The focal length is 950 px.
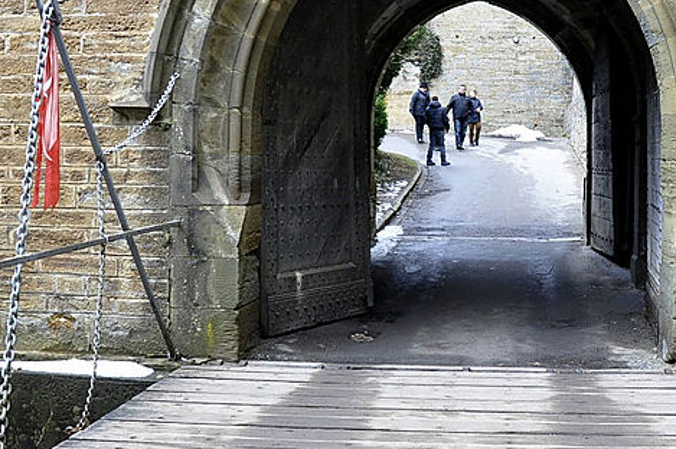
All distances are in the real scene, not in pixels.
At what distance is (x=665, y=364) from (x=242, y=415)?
257cm

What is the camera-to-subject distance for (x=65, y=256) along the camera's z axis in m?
6.13

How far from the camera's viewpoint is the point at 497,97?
88.3ft

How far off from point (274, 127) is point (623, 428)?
322 cm

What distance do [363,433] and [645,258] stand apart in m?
4.50

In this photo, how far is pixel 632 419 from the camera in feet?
14.7

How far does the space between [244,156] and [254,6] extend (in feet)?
3.03

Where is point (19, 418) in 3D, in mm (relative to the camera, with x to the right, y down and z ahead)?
(-1906, 1162, 5949)

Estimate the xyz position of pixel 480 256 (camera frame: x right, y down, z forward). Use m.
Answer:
(1.58, 0.36, 10.37)

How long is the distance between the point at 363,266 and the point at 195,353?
1778 millimetres

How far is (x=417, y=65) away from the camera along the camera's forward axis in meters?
26.5

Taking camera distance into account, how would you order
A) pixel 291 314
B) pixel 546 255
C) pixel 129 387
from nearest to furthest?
pixel 129 387 < pixel 291 314 < pixel 546 255

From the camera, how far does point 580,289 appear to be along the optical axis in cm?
834

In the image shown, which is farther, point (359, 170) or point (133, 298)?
point (359, 170)

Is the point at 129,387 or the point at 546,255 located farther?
the point at 546,255

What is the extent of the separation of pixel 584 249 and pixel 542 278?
7.17 ft

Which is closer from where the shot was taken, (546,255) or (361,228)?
(361,228)

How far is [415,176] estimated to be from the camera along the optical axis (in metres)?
17.3

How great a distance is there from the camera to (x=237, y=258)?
5866mm

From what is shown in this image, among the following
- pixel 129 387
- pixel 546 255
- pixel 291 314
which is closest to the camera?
pixel 129 387

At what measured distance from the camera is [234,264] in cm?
588

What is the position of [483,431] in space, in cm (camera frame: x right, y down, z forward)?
(68, 96, 441)

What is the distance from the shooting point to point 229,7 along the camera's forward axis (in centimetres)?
581
